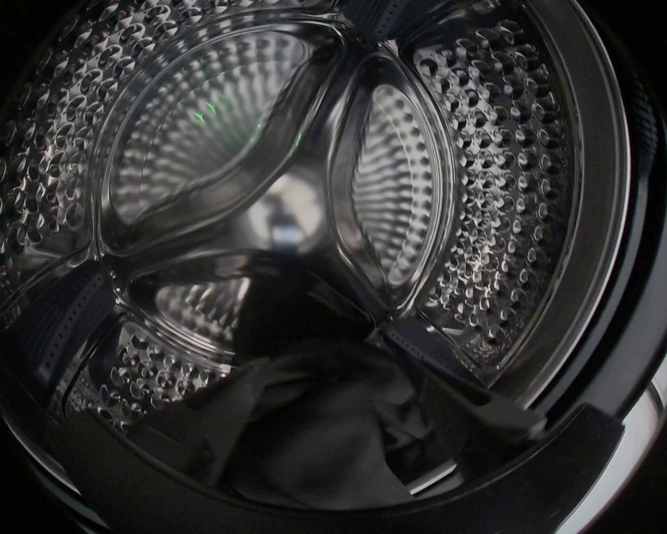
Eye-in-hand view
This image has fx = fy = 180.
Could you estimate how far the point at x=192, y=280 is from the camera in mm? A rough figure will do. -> 181
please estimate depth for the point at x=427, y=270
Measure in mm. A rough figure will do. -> 288
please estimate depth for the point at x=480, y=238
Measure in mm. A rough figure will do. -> 210
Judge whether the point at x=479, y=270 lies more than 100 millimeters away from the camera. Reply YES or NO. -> YES.
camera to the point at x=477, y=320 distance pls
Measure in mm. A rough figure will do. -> 202
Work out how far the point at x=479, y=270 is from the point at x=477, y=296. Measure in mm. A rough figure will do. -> 36
